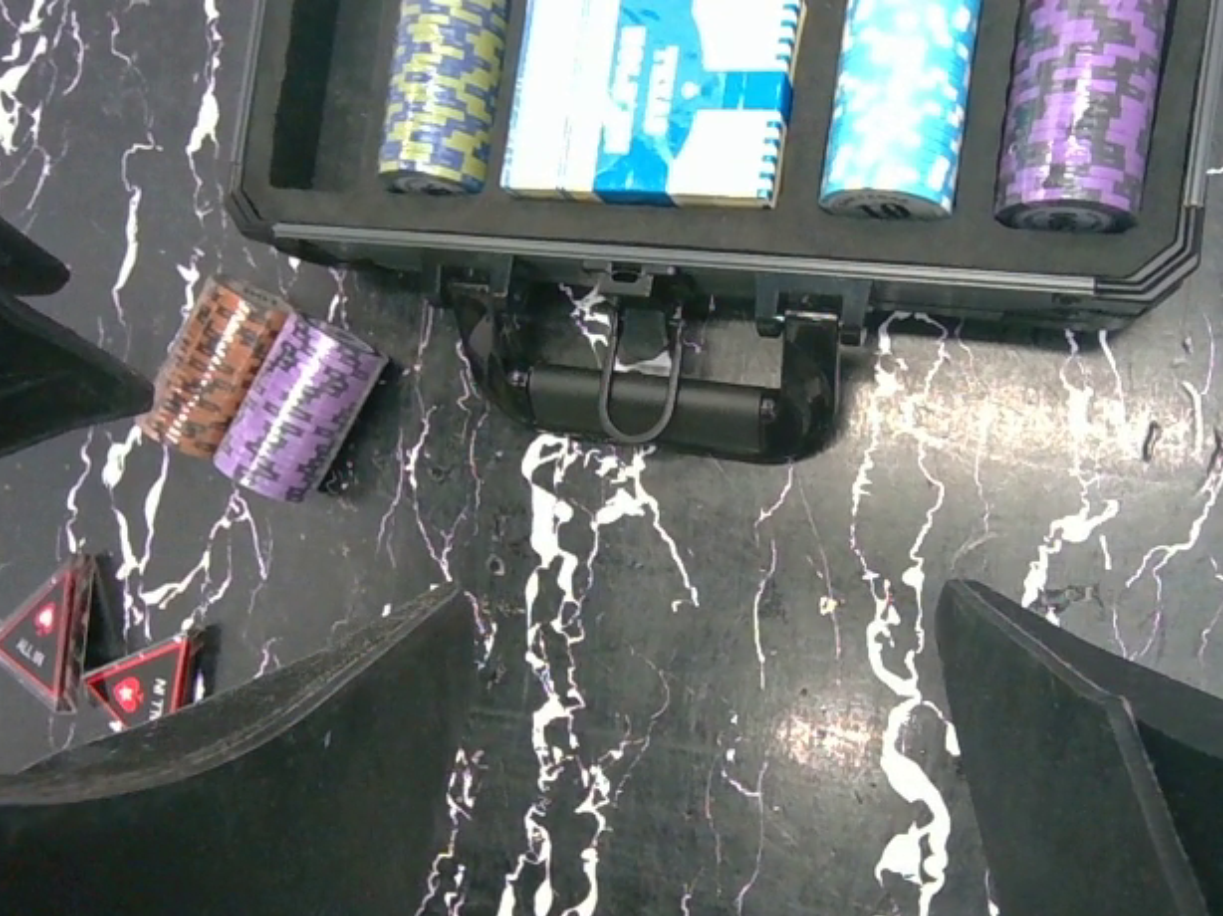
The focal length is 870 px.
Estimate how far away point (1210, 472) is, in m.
0.28
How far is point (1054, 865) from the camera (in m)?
0.10
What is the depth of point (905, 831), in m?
0.30
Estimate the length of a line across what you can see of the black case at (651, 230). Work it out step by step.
Physical size ≈ 32.3 cm
Endpoints: (242, 230), (1200, 230)
Size in the image = 1200 - 242 = 958 px
